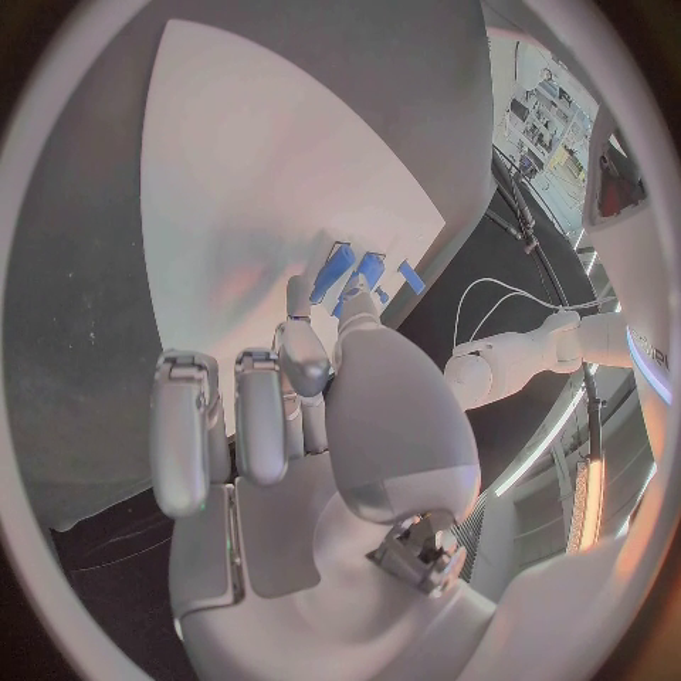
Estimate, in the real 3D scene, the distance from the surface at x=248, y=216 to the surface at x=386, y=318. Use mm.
approx. 447 millimetres
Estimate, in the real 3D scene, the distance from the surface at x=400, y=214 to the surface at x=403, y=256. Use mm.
approx. 87 millimetres
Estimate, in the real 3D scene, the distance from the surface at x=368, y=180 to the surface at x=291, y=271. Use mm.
approx. 81 millimetres
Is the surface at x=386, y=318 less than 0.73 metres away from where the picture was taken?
yes
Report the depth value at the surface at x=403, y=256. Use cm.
approx. 26.3 centimetres
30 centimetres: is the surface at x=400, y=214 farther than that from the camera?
no
